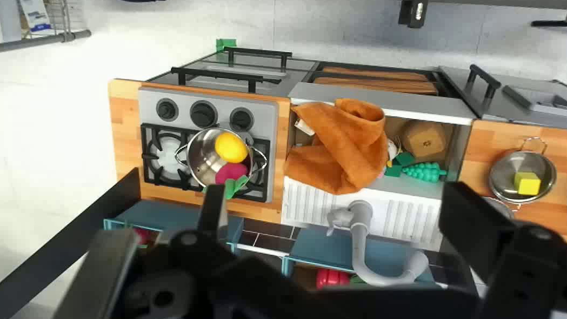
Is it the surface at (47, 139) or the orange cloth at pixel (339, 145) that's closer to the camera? The orange cloth at pixel (339, 145)
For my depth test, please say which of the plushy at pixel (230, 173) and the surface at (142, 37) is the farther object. The surface at (142, 37)
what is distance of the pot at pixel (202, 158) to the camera 75.9 cm
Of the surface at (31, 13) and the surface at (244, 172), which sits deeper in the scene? The surface at (31, 13)
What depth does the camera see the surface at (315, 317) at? 8.0 cm
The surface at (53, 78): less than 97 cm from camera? No
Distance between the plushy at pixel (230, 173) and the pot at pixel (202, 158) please 6.3 cm
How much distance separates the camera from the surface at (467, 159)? 72.7 cm
